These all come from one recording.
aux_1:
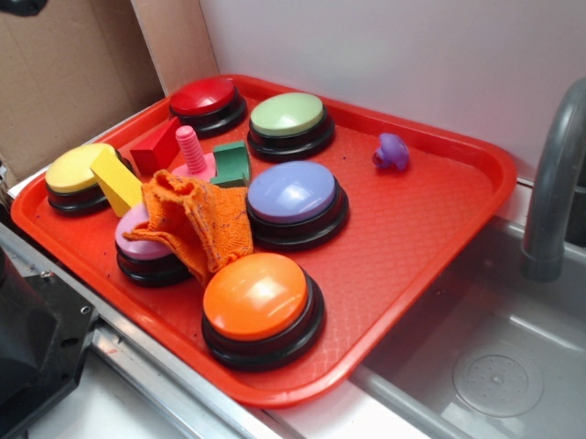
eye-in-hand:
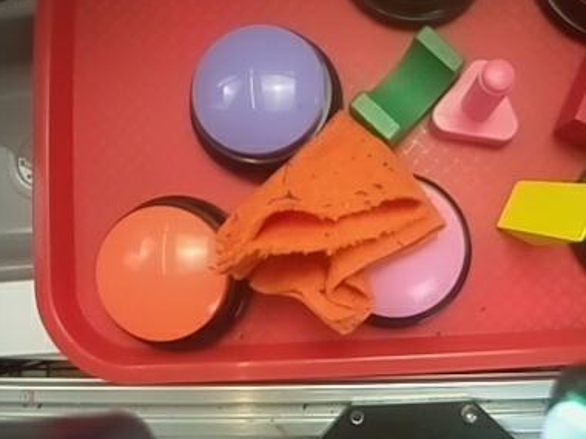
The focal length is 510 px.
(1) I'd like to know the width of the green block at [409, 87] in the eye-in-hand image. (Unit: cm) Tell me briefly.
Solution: Somewhere near 3.0 cm.
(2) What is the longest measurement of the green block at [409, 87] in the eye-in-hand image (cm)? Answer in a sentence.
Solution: It measures roughly 6.3 cm.
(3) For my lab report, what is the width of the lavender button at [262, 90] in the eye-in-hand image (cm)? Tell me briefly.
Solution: Around 7.3 cm, I'd say.
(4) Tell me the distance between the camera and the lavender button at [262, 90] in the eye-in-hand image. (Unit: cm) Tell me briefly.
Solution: Around 26.6 cm.
